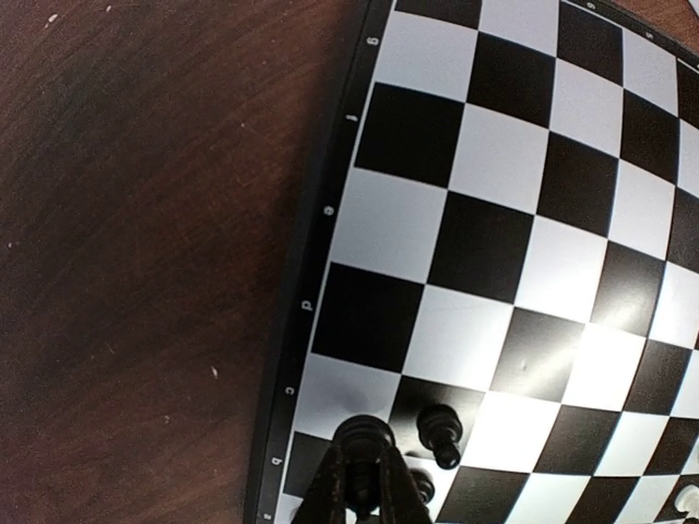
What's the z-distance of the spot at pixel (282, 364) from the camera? about 12.3 centimeters
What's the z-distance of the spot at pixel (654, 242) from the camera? about 11.1 centimeters
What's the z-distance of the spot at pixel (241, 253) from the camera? about 13.8 centimeters
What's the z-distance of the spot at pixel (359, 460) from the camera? about 9.3 centimeters
